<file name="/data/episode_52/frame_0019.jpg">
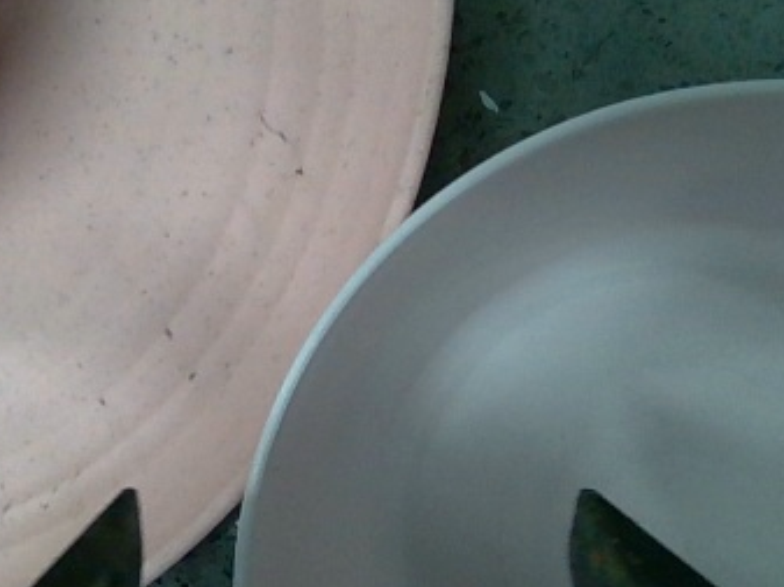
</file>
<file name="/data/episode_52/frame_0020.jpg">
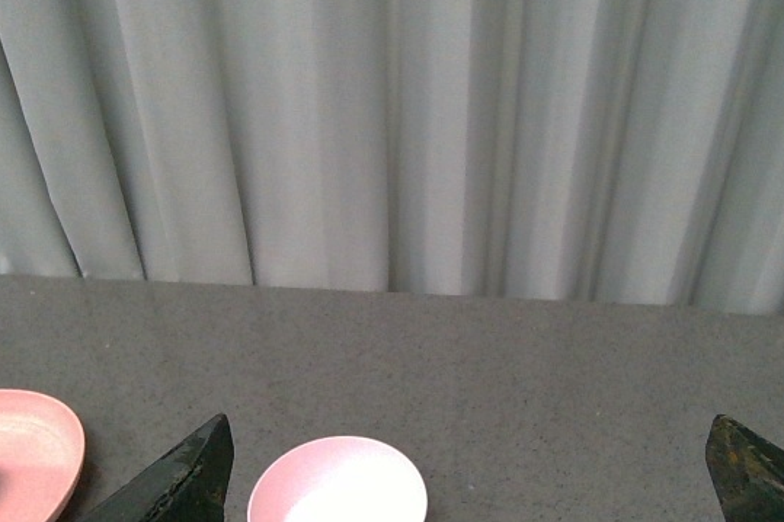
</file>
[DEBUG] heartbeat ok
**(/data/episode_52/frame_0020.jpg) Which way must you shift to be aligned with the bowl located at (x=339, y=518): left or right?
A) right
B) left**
B

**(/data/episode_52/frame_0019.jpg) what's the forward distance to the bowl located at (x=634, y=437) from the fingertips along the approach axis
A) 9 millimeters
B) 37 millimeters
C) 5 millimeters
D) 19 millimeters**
B

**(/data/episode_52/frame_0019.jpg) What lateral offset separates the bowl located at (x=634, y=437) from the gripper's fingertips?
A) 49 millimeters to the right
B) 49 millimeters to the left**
A

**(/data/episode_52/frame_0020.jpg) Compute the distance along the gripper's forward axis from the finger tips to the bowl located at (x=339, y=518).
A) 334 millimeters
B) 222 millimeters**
B

